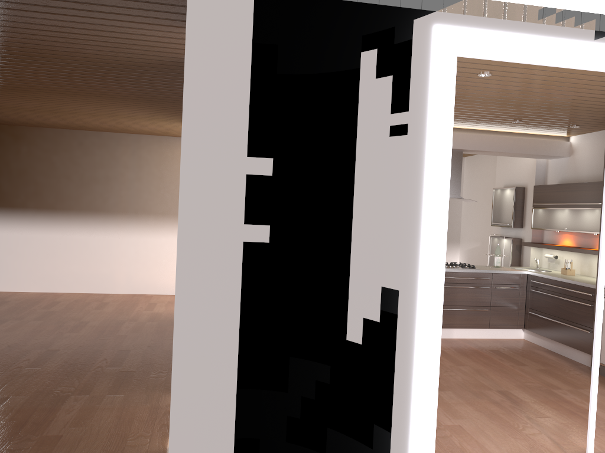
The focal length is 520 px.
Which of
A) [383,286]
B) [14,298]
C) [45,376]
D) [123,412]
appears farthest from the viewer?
[14,298]

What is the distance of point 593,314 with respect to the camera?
5.61m

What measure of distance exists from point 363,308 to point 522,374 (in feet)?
10.5

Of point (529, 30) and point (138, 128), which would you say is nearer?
point (529, 30)

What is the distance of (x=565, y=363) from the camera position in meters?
5.82

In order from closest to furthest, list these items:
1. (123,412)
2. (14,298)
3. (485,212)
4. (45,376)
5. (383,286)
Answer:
(383,286)
(123,412)
(45,376)
(14,298)
(485,212)

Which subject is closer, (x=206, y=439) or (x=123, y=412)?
(x=206, y=439)

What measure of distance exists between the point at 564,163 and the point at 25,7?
6481 millimetres

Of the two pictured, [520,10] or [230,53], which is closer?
[230,53]

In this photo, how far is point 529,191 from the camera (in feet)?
24.7

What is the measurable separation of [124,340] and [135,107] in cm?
275

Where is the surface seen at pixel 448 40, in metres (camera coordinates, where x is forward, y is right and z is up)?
(2.96, 0.82, 1.05)

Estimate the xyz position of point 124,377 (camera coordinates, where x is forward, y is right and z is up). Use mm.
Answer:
(4646, -1579, -1338)

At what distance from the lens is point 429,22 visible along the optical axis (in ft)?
9.57

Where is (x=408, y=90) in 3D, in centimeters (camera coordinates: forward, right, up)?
(291, 59, 76)

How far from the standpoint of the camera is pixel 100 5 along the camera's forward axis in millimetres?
3079

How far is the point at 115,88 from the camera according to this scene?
533cm

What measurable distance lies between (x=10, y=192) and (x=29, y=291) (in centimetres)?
163

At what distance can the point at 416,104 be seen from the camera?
2.92m

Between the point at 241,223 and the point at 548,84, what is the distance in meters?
3.06

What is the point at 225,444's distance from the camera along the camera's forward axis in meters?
2.81

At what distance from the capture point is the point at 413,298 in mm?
2964

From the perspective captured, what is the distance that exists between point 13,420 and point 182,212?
2175 millimetres
